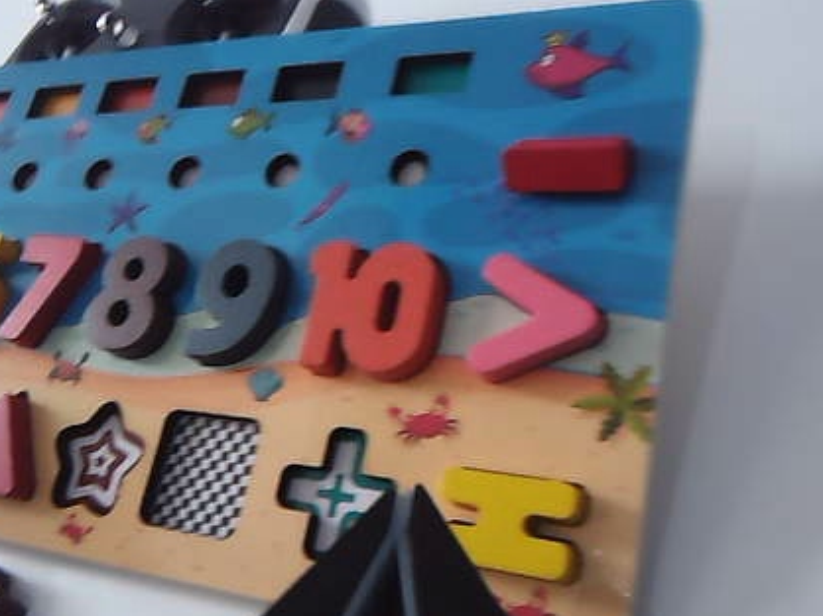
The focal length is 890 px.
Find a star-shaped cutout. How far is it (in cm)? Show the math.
Position in the image: (101, 449)
Edge pixels: (96, 512), (103, 406)
Apparent size = √((103 - 96)² + (512 - 406)²) = 106 px
Actual size ≈ 3.1 cm
Distance from the camera = focal length · actual size / apparent size = 890 · 3.1 / 106 = 26.0 cm
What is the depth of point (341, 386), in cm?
24.2
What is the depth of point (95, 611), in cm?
24.7
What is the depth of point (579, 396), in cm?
21.8
